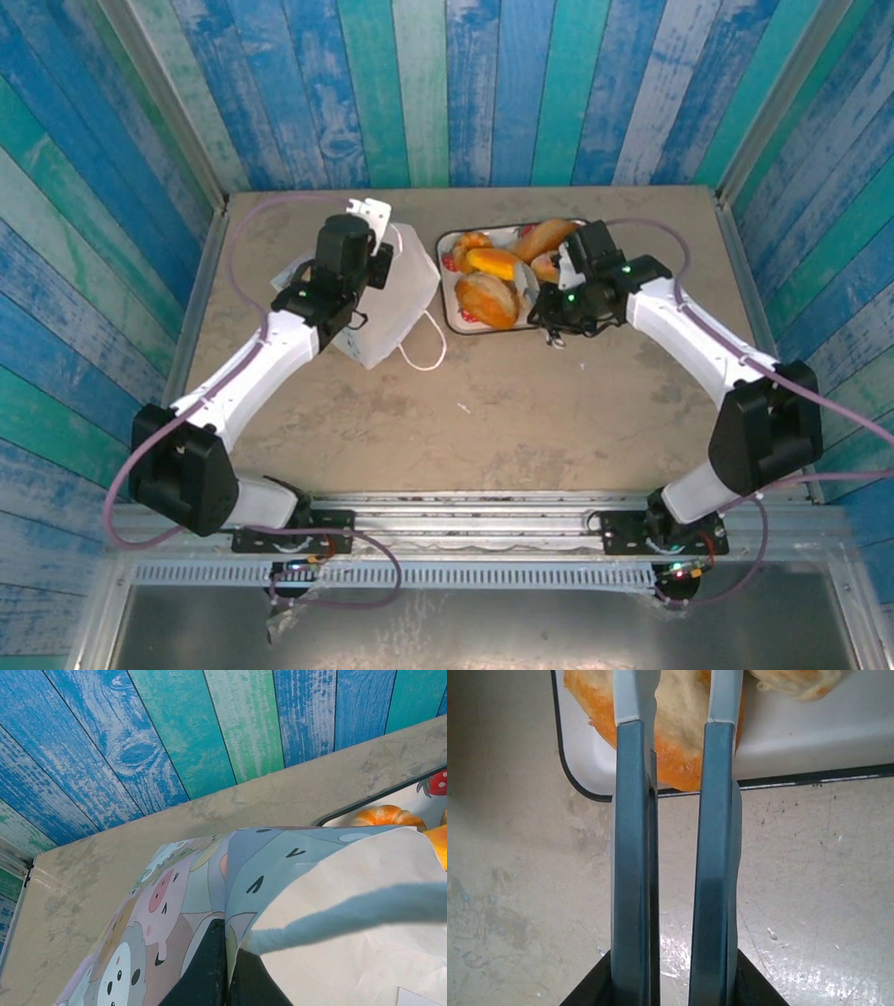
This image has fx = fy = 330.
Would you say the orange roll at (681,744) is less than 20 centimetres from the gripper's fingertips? Yes
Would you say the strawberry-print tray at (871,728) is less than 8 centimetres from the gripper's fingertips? No
